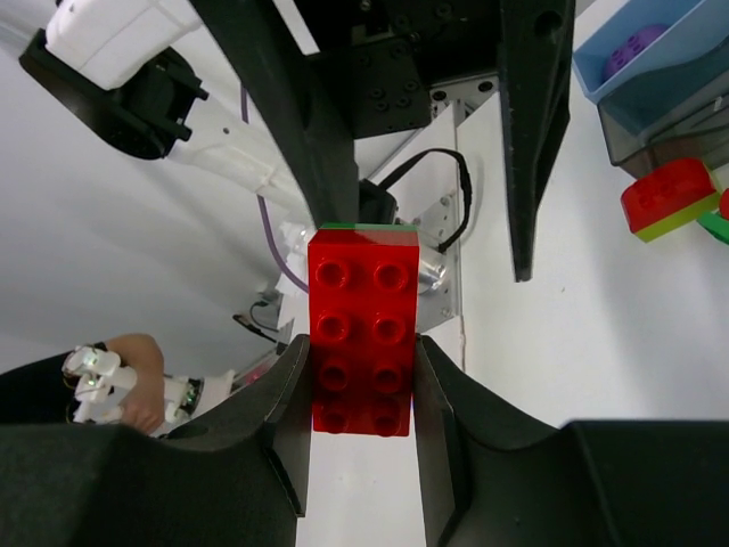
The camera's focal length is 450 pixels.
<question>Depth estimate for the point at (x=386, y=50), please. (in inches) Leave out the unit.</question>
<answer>6.6</answer>
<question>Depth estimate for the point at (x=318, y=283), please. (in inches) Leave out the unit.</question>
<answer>5.0</answer>
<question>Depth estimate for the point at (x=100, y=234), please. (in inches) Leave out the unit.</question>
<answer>49.8</answer>
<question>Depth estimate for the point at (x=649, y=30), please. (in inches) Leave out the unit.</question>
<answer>15.9</answer>
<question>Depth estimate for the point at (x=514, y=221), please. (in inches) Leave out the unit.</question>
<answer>6.0</answer>
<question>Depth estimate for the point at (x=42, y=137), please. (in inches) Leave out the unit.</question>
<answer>39.5</answer>
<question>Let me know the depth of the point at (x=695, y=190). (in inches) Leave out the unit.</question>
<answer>12.8</answer>
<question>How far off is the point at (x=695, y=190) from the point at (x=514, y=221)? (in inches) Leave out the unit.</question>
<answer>10.2</answer>
